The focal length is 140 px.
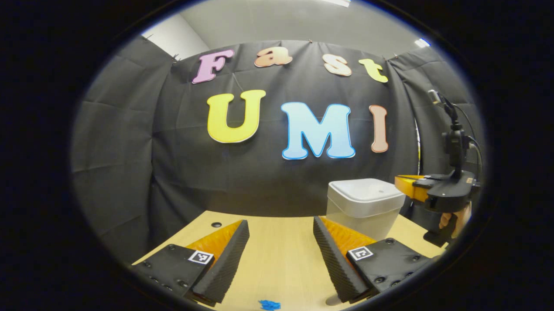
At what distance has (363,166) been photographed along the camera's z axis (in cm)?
72.2

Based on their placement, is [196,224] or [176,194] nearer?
[196,224]

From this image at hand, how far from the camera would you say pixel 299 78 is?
727 mm

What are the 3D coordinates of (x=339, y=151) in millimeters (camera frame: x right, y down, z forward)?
(342, -28, 708)

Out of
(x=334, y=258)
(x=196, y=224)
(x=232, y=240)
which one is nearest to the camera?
(x=334, y=258)

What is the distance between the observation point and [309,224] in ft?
2.079

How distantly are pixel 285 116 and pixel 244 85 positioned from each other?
34.5cm

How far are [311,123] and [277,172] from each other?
0.346 m

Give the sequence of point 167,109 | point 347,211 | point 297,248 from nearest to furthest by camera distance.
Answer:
point 347,211 < point 297,248 < point 167,109

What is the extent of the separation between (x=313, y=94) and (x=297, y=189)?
0.626 m

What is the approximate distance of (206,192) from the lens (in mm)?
734

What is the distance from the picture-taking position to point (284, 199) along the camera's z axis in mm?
735

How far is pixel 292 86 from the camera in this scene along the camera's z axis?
2.387 feet

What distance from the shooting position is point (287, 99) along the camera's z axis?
0.729 metres

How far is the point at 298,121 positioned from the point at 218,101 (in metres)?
0.487

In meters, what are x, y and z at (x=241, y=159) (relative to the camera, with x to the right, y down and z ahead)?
(-0.191, 0.024, 0.731)

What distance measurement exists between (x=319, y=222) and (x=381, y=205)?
0.931 ft

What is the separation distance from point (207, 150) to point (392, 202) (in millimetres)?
875

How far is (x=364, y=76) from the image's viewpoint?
728mm

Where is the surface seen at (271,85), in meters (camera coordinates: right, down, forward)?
(-0.032, -0.474, 0.730)

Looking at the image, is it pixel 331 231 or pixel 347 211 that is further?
pixel 347 211

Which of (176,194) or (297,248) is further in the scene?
(176,194)

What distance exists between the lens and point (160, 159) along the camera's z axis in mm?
727
